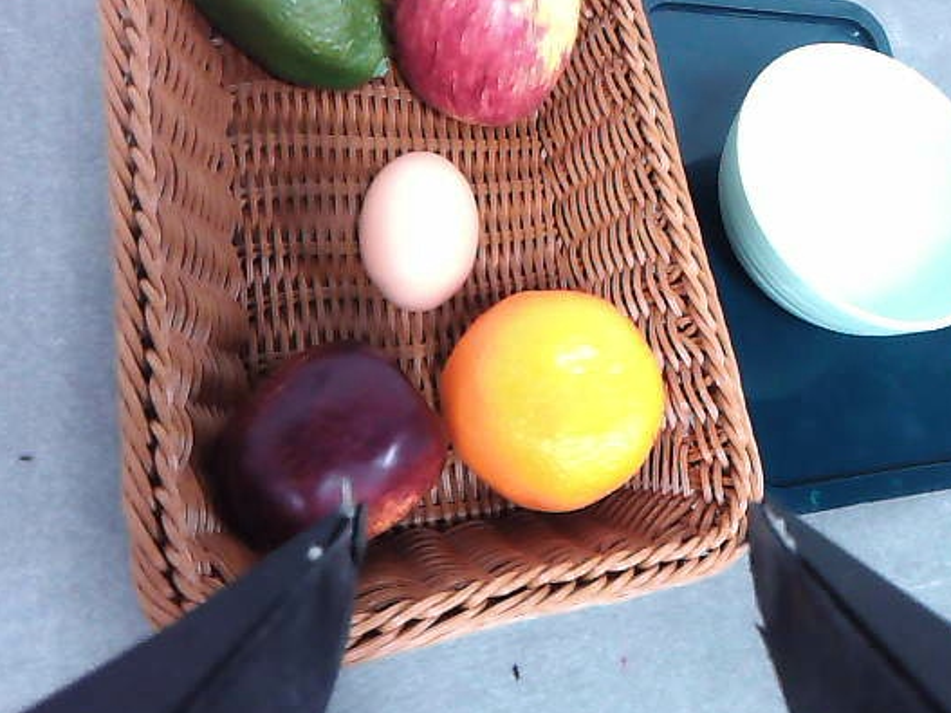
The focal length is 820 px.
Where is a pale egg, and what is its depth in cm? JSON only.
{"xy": [419, 226], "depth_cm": 29.0}
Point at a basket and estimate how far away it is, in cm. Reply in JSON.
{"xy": [242, 168], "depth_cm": 31.4}
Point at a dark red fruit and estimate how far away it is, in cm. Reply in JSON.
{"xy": [338, 416], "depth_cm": 23.8}
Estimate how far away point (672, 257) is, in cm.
31.2
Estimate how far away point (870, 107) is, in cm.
40.1
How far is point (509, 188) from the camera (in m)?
0.353
